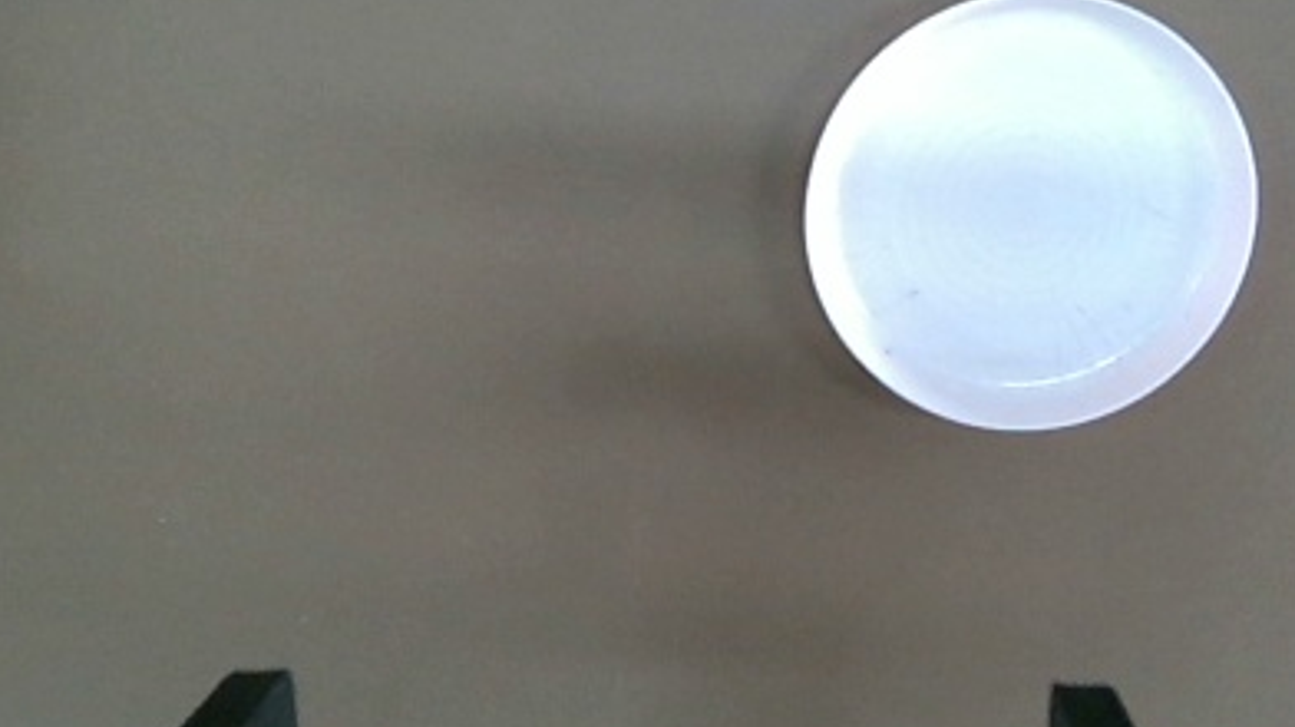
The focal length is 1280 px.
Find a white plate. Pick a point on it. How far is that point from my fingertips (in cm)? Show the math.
Where the fingertips would meet: at (683, 712), depth ≈ 16.4 cm
White plate: at (1035, 183), depth ≈ 53.3 cm
Ahead = object depth - fingertip depth = 53.3 - 16.4 = 36.9 cm
Right of the fingertips ≈ 12.2 cm
Down from the fingertips ≈ -8.6 cm
Straight-line distance = √(ahead² + right² + down²) = √(36.9² + 12.2² + (-8.6)²) = 39.8 cm
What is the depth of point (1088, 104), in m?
0.525
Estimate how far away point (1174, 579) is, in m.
0.576
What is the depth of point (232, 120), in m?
0.534
